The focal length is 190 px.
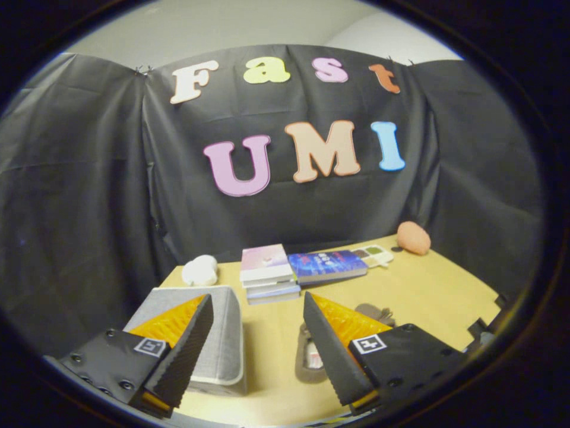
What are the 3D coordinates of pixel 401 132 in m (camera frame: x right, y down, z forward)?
(0.672, -0.530, 0.867)

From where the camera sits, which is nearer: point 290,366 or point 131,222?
point 290,366

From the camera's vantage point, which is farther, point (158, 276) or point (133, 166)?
point (158, 276)

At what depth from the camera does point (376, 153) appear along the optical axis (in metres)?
0.890

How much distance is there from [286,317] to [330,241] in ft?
1.992

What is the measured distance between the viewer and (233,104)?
2.515 feet

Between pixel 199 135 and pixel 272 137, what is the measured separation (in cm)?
34.5

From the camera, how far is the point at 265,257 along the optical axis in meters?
0.670

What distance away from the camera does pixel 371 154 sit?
89.0 centimetres

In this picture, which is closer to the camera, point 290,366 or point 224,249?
point 290,366

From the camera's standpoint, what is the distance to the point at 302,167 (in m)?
0.878

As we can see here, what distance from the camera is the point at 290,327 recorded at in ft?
1.304

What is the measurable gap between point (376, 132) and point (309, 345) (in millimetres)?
1059

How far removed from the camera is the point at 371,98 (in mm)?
805

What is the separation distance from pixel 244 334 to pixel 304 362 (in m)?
0.174

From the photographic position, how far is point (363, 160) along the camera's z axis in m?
0.895

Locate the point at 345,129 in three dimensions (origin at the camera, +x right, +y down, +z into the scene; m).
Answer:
(0.306, -0.476, 0.846)

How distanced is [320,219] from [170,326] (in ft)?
2.976

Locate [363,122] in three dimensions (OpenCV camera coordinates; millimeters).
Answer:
(414, -539, 842)

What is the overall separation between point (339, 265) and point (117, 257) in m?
0.926

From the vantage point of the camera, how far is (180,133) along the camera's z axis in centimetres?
77.7
